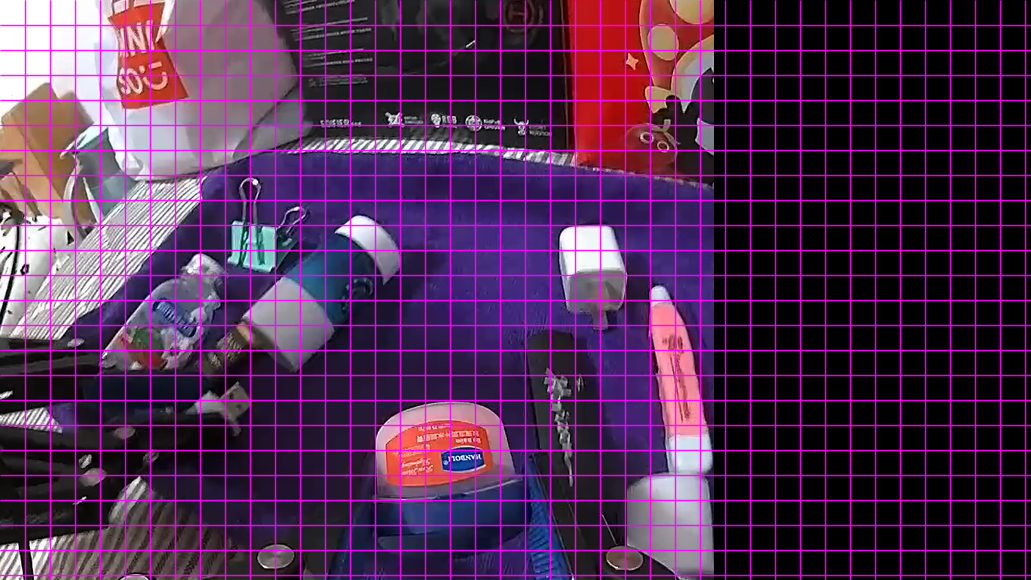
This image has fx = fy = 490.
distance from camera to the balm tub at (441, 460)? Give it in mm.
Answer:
103 millimetres
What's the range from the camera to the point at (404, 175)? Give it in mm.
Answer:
271 millimetres
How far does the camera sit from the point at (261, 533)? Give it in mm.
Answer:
171 millimetres
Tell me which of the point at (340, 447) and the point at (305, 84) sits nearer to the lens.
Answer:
The point at (340, 447)
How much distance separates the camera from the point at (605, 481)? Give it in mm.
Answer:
138 millimetres
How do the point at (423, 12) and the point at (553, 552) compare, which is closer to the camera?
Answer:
The point at (553, 552)
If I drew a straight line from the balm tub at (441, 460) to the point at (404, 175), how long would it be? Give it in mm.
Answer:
198 millimetres
